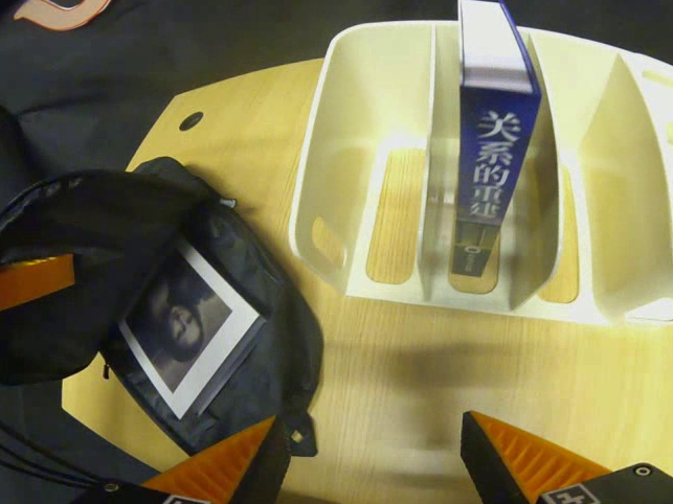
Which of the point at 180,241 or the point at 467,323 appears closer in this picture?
the point at 467,323

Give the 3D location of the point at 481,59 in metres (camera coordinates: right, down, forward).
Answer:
(0.057, -0.093, 0.107)

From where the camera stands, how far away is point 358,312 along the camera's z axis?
0.313 m

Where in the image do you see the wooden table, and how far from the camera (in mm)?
[631,385], 194 mm

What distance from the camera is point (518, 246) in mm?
282

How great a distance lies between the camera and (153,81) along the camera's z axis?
0.527m

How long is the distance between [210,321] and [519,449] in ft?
0.997

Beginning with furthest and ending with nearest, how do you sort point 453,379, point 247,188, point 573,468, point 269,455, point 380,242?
point 247,188
point 380,242
point 453,379
point 269,455
point 573,468

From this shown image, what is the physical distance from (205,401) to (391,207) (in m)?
0.302

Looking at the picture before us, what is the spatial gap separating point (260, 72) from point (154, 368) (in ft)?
2.001

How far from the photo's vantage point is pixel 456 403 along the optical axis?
0.249m

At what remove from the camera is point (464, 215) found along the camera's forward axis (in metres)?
0.180

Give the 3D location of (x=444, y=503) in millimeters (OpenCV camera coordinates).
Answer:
(93, 253, 207)

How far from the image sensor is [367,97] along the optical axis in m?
0.305

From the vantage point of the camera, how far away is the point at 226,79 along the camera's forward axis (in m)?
0.600

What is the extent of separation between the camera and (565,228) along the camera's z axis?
11.10 inches

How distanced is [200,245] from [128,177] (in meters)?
0.142

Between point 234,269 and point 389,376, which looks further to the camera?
point 234,269
